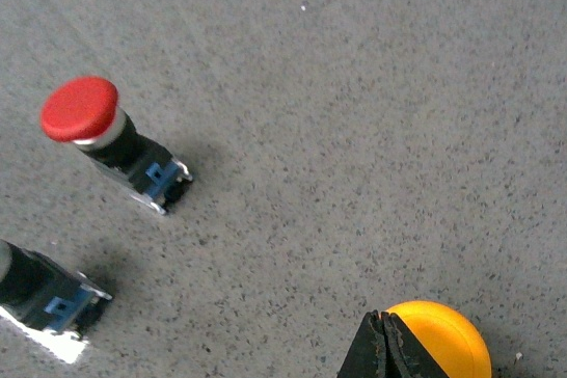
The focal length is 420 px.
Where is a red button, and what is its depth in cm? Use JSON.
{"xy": [79, 110], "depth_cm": 18.8}
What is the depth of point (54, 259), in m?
0.248
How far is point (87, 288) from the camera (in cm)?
21.2
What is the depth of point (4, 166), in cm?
29.0
